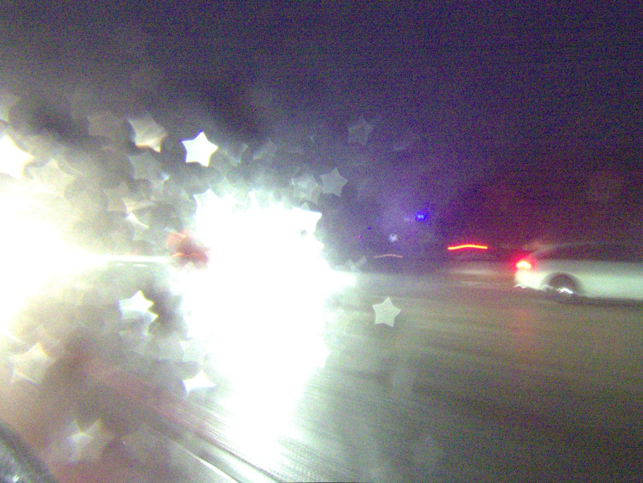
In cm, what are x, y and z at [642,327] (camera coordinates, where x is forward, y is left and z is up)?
(675, -550, -143)

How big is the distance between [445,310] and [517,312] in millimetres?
2239

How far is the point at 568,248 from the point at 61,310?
40.6 ft

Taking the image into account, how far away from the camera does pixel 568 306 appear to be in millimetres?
8985

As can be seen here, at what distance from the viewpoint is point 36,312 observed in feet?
31.5

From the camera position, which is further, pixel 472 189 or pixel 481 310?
pixel 472 189

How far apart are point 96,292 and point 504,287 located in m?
13.0

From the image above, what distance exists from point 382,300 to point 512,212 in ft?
149

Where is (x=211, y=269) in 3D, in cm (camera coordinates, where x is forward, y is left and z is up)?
(1194, 325, -81)

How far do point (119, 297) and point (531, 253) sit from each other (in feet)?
38.8

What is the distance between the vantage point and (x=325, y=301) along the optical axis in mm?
10624

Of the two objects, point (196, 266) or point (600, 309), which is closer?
point (600, 309)

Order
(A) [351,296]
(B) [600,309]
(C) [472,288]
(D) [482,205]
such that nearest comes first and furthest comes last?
1. (B) [600,309]
2. (C) [472,288]
3. (A) [351,296]
4. (D) [482,205]

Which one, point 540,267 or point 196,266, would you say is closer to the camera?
point 540,267

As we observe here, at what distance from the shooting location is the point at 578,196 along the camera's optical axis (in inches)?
1739

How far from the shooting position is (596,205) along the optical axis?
43.7 m

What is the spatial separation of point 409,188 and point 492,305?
6700cm

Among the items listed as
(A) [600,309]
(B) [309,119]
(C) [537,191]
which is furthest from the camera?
(C) [537,191]

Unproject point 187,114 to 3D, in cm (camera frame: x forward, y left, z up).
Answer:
(130, 43, 40)

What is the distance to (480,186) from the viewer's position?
58.0 metres

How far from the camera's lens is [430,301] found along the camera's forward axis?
10.1m

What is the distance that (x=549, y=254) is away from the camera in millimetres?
9580

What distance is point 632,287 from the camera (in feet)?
27.7
